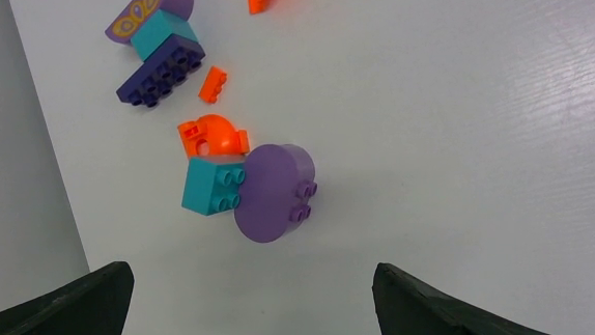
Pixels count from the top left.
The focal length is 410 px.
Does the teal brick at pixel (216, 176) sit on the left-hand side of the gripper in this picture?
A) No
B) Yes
B) Yes
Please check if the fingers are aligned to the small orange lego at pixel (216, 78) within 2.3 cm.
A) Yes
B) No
B) No
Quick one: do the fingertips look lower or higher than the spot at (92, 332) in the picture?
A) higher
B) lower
A) higher
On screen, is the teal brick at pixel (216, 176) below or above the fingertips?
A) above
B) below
A) above
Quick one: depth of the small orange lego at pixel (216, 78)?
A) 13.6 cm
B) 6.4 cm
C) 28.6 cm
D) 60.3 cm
C) 28.6 cm
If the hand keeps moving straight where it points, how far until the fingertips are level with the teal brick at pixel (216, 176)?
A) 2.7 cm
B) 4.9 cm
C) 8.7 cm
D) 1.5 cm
C) 8.7 cm
